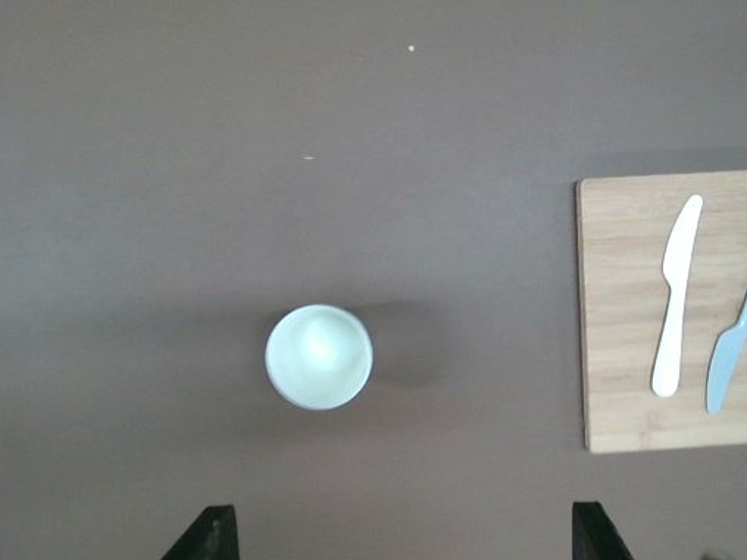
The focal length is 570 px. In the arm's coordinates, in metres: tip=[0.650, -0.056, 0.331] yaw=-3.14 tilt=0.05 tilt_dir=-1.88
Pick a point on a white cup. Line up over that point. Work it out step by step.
White cup: pixel (318, 350)
Where the gripper would land: (419, 348)
Gap right in the image: about -0.076 m
Gap up in the image: about 0.009 m
Image right, in the arm's axes = (cos(yaw), sin(yaw)) = (cos(-3.14), sin(-3.14)) = (-1.000, -0.002)
Image up, in the arm's axes = (-sin(yaw), cos(yaw)) = (0.002, -1.000)
Move = gap right * image right + gap up * image up = -0.076 * (-1.000, -0.002) + 0.009 * (0.002, -1.000) = (0.076, -0.009) m
Goal = tip + move = (0.650, -0.056) + (0.076, -0.009) = (0.726, -0.065) m
Length of the move = sqrt(0.076^2 + (-0.009)^2) = 0.077 m
Lined up already (within 0.02 m)? 0.077 >= 0.02, so no
